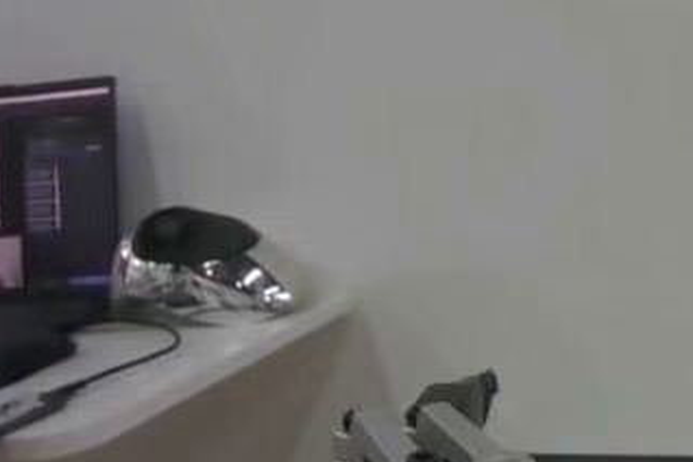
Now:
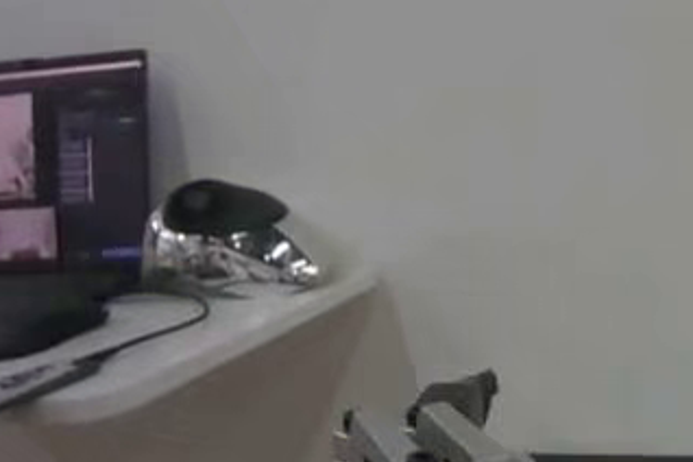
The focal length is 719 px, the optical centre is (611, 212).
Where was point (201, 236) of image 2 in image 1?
[172, 265]
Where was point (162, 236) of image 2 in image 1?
[132, 264]
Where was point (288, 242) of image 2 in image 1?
[261, 269]
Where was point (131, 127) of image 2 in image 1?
[100, 154]
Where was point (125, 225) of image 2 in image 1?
[93, 253]
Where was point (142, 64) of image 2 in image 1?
[110, 91]
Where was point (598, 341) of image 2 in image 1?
[573, 361]
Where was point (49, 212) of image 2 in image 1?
[14, 241]
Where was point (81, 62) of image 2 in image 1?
[48, 89]
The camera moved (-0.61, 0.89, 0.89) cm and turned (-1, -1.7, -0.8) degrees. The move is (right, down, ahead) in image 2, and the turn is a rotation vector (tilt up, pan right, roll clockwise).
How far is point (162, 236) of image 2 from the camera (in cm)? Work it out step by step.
Same point in image 1: (132, 264)
Lens distortion: small
With the camera's turn undone = (132, 264) rotated by (1, 1.7, 0.8) degrees = (162, 244)
Disparity in y = 244 - 236 = 8 px, too small to triangulate
Depth by eye ≈ 72.9 cm
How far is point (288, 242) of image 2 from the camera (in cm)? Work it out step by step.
Same point in image 1: (261, 269)
Lens distortion: small
With the camera's turn undone = (261, 269) rotated by (1, 1.7, 0.8) degrees = (287, 251)
Disparity in y = 251 - 242 = 9 px, too small to triangulate
Depth by eye ≈ 73.5 cm
